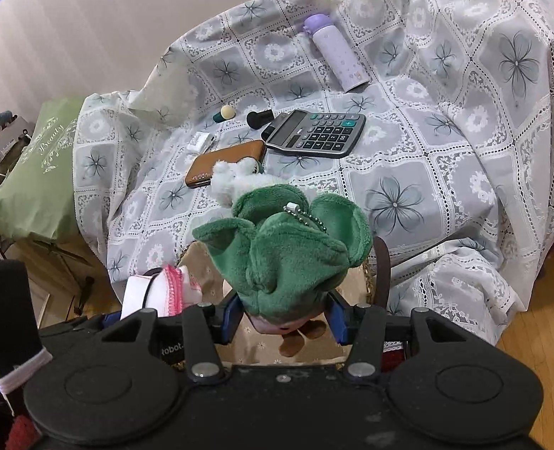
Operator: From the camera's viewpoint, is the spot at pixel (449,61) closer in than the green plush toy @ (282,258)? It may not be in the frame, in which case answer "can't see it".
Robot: no
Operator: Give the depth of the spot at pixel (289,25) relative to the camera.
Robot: ~473 millimeters
